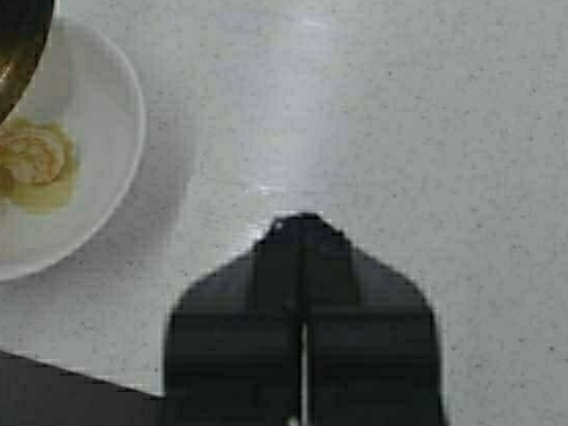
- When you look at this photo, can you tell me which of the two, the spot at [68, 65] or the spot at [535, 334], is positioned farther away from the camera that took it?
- the spot at [68, 65]
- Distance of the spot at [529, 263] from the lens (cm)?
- ~32.7 cm
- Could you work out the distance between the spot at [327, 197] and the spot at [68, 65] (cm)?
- ~16.2 cm
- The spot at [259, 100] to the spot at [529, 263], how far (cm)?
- ~17.0 cm
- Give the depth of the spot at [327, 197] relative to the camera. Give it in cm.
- ~35.5 cm
